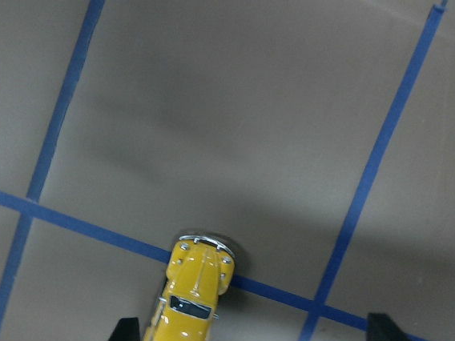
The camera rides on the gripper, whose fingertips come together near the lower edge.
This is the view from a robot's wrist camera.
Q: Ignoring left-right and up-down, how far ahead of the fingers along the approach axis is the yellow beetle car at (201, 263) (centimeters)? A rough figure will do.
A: 11 centimeters
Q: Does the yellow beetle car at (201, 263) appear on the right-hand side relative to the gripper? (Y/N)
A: N
